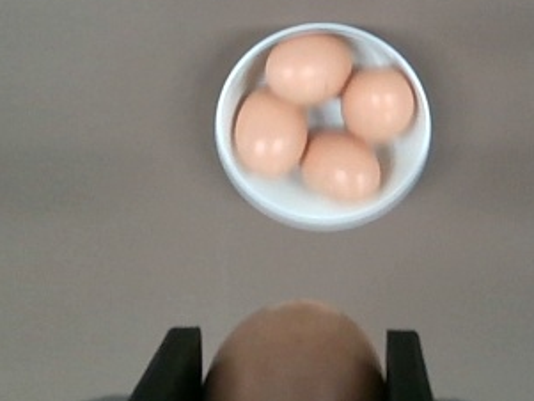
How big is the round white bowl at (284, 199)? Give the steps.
Real size ≈ 12.2 cm
Edge pixels: (215, 126), (430, 126)
Size in the image = 430 − 215 = 215 px
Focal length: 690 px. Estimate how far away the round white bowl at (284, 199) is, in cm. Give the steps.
Depth = focal length × real size / size in the image = 690 × 12.2 / 215 = 39.2 cm
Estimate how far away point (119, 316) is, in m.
0.485
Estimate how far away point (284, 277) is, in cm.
47.3
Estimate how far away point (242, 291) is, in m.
0.477
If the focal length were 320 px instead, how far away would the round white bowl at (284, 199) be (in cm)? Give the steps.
Depth = focal length × real size / size in the image = 320 × 12.2 / 215 = 18.2 cm
